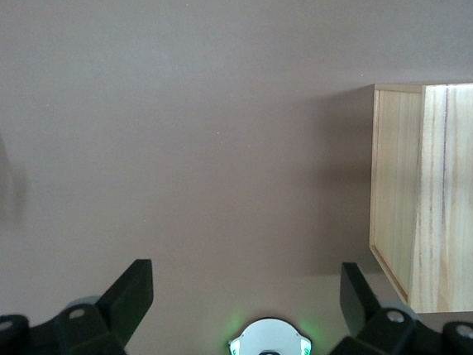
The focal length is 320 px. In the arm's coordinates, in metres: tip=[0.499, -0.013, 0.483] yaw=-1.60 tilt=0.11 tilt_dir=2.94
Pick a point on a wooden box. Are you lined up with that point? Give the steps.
Wooden box: at (463, 197)
Going straight down, the gripper lands at: (266, 144)
Offset right in the picture ≈ 0.278 m
Offset up in the picture ≈ -0.048 m
Picture right, in the arm's axes = (cos(yaw), sin(yaw)) = (cos(-1.60), sin(-1.60)) = (-0.029, -1.000)
Picture up, in the arm's axes = (-sin(yaw), cos(yaw)) = (1.000, -0.029)
Move = offset right × picture right + offset up × picture up = 0.278 × (-0.029, -1.000) + (-0.048) × (1.000, -0.029) = (-0.056, -0.277) m
Goal = tip + move = (0.499, -0.013) + (-0.056, -0.277) = (0.443, -0.290) m
Length of the move = √((-0.056)² + (-0.277)²) = 0.283 m
Lined up (within 0.02 m)? 0.283 ≥ 0.02, so no
